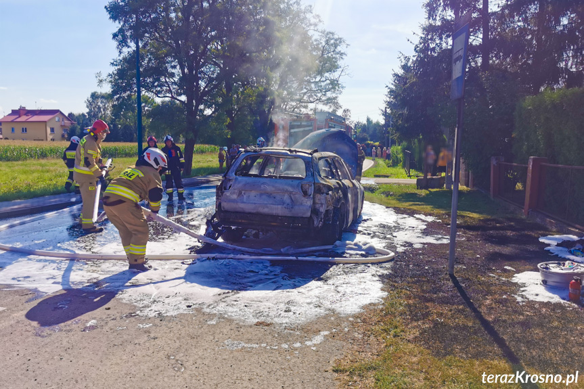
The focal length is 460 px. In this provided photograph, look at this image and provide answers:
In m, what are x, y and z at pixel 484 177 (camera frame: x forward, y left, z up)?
(17.16, -7.14, 0.63)

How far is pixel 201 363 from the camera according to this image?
3.52 metres

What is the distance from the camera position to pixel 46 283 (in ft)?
18.1

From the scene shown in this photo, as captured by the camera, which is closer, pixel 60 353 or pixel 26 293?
pixel 60 353

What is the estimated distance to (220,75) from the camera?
983 inches

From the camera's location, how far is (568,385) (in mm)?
3191

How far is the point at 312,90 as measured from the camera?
49.1 m

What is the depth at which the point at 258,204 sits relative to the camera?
23.6 feet

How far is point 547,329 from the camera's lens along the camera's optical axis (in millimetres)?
4145

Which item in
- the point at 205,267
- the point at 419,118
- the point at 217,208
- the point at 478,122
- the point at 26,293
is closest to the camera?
the point at 26,293

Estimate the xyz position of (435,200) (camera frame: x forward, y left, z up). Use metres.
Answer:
(15.51, -4.80, -0.20)

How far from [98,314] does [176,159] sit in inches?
375

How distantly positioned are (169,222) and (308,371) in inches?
153

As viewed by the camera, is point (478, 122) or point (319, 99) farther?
point (319, 99)

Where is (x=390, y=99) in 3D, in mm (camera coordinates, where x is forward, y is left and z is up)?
(25672, -5473, 5248)

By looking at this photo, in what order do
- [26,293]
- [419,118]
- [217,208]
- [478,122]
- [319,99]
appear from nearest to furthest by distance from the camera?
1. [26,293]
2. [217,208]
3. [478,122]
4. [419,118]
5. [319,99]

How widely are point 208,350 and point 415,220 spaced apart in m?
8.04

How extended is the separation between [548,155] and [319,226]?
25.3 feet

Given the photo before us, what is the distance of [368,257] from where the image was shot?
22.9 ft

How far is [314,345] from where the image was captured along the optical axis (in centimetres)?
386

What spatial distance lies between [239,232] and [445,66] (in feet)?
50.7

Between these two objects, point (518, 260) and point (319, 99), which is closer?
point (518, 260)

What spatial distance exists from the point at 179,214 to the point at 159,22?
52.7 ft
